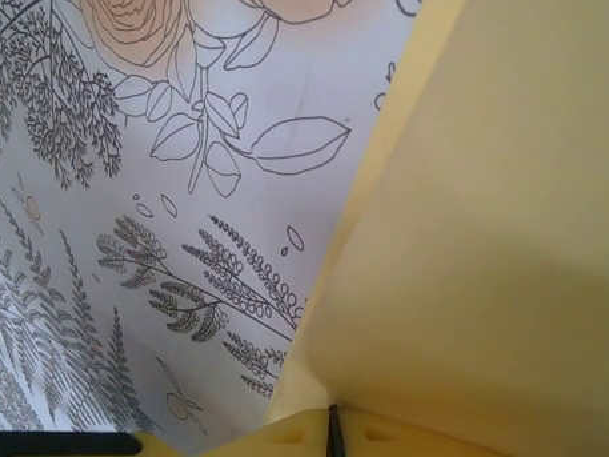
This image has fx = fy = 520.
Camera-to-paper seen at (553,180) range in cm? About 5.4 centimeters.
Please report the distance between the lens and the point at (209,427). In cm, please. Roughly 12.7 centimeters from the viewpoint.
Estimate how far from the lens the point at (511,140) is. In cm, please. About 5.6 centimeters from the camera.
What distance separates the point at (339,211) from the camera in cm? Depth: 7.8 centimeters.
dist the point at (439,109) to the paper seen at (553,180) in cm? roughly 1.5 centimeters
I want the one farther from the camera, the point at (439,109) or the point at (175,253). Looks like the point at (175,253).
